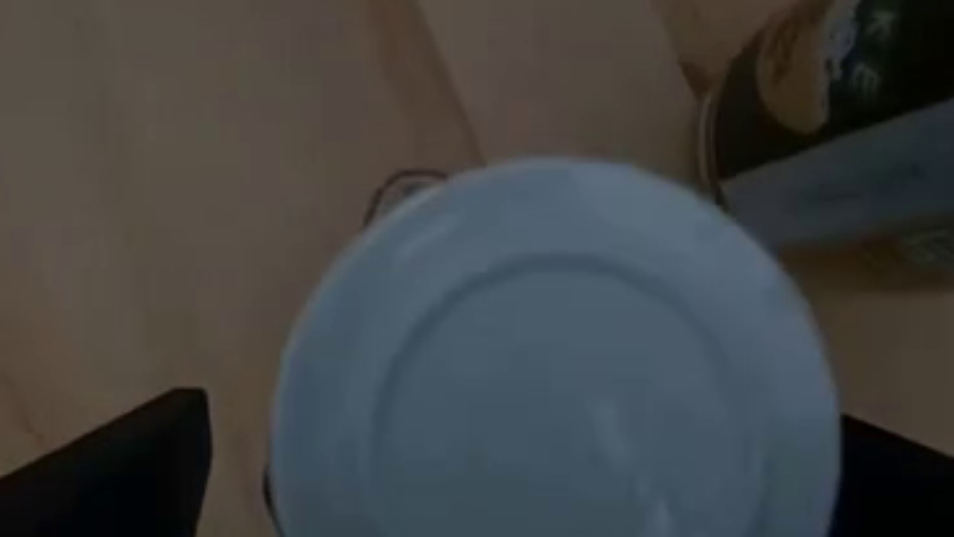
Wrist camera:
Work out how far the gripper fingertips are from the white-lidded jar at column 556, row 447. Answer in m. No need to be exact. Answer in JSON.

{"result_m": 0.05}

